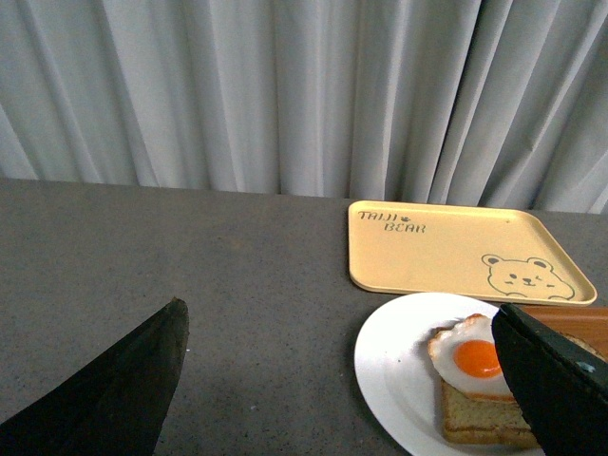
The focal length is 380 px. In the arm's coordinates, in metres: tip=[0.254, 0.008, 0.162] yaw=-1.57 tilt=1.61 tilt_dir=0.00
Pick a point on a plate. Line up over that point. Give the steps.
Plate: at (394, 365)
Spot straight below the gripper: below the picture
Error right in the picture ≈ 0.089 m
Error up in the picture ≈ 0.187 m
Picture right, in the arm's axes = (cos(yaw), sin(yaw)) = (cos(-1.57), sin(-1.57)) = (0.001, -1.000)
Picture up, in the arm's axes = (-sin(yaw), cos(yaw)) = (1.000, 0.001)
Move = error right * picture right + error up * picture up = 0.089 * (0.001, -1.000) + 0.187 * (1.000, 0.001) = (0.187, -0.089) m
New position = tip + move = (0.254, 0.008) + (0.187, -0.089) = (0.441, -0.081) m
Length of the move = sqrt(0.187^2 + (-0.089)^2) = 0.207 m
Lined up before moving (within 0.02 m)? 0.207 >= 0.02, so no
